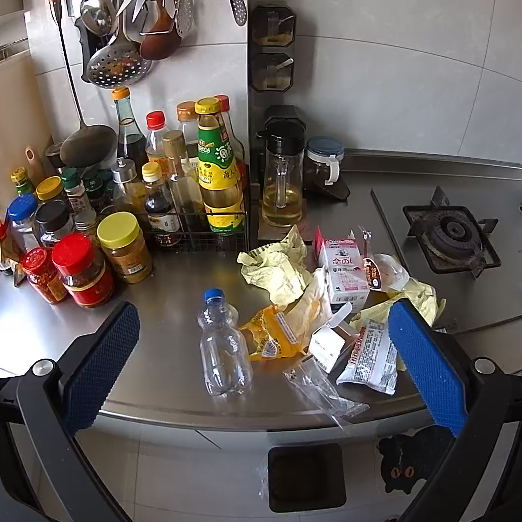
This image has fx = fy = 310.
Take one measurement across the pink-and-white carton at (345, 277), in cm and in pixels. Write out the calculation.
Actual size ≈ 12.2 cm
Edge pixels: (333, 239), (356, 312)
Size in the image = √((356 - 333)² + (312 - 239)²) = 77 px
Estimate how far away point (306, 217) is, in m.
0.62
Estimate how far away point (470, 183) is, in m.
0.73
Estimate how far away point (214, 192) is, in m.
0.47
